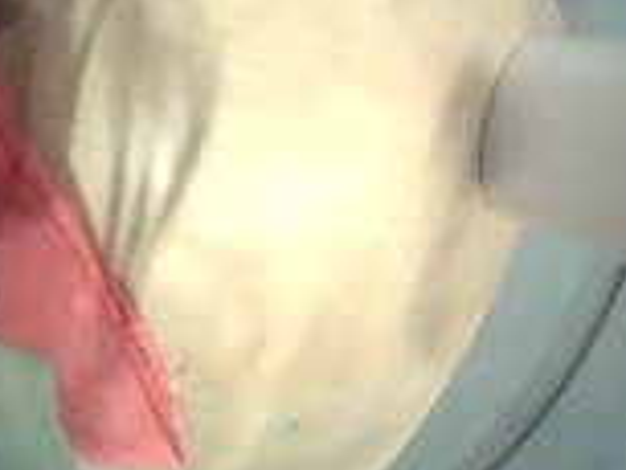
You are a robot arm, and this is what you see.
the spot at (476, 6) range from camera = 132mm
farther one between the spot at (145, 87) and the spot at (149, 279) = the spot at (149, 279)
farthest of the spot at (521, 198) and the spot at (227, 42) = the spot at (521, 198)
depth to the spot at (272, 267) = 145mm
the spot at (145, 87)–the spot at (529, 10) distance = 282mm
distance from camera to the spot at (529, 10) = 165mm
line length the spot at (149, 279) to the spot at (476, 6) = 223mm
